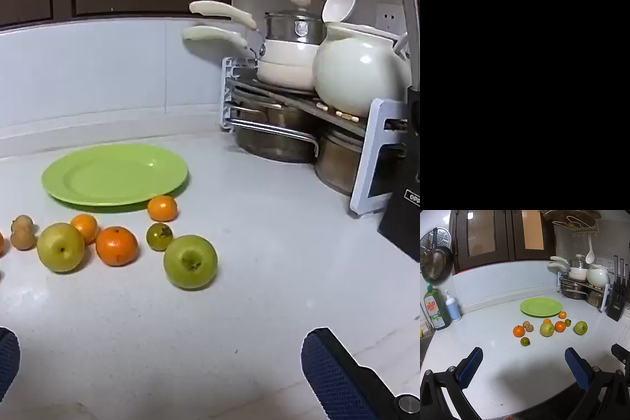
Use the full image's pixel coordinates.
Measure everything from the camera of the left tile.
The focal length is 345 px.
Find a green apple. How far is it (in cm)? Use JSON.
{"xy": [191, 261], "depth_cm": 30.3}
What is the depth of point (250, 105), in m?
0.572
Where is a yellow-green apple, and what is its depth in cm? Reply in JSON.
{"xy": [60, 247], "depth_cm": 32.1}
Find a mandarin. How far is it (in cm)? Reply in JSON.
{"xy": [117, 245], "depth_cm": 33.7}
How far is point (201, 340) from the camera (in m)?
0.270
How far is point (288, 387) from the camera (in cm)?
22.6
